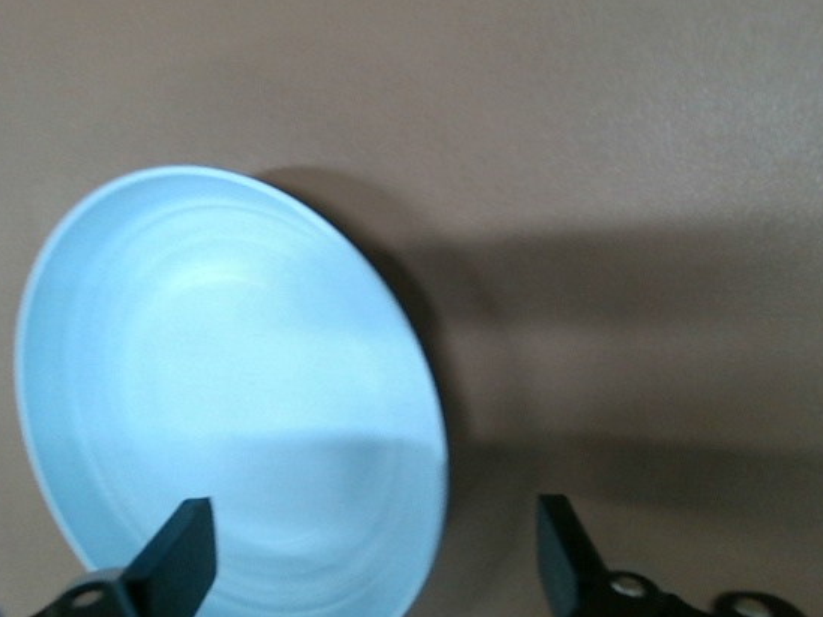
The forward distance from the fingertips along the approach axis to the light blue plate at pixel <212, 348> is 8.1 cm.
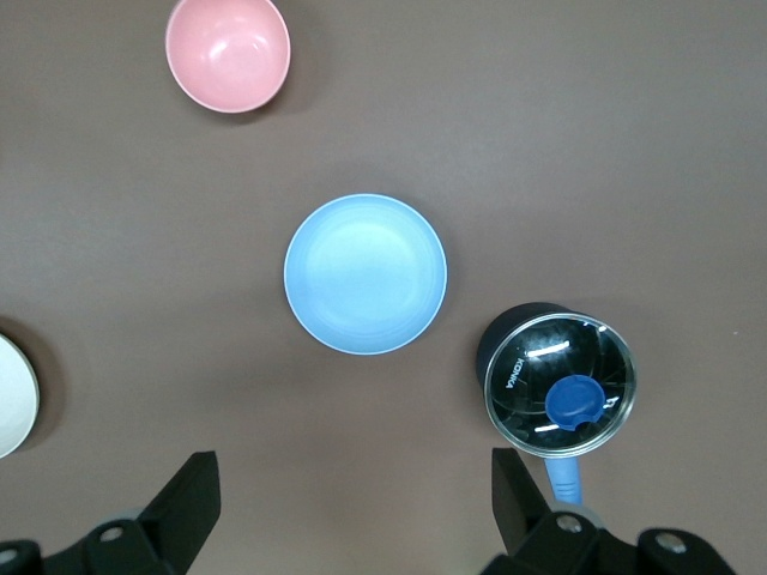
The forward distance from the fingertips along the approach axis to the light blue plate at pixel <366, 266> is 42.9 cm.
